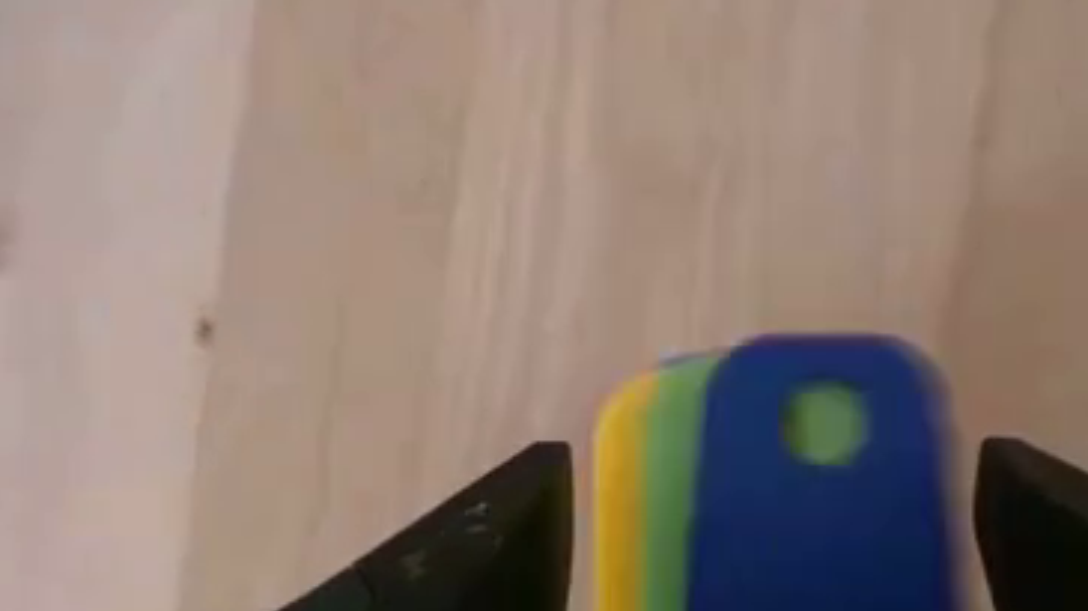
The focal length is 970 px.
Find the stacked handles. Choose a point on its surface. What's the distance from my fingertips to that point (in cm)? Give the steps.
Where the fingertips would meet: at (779, 488), depth ≈ 11.0 cm
Stacked handles: at (788, 579), depth ≈ 10.4 cm
Ahead = object depth − fingertip depth = 10.4 − 11.0 = -0.6 cm
Right of the fingertips ≈ 0.0 cm
Down from the fingertips ≈ 0.9 cm
Straight-line distance = √(ahead² + right² + down²) = √((-0.6)² + 0.0² + 0.9²) = 1.1 cm
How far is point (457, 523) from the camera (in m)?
0.082
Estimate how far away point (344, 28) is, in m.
0.183
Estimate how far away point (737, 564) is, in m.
0.105
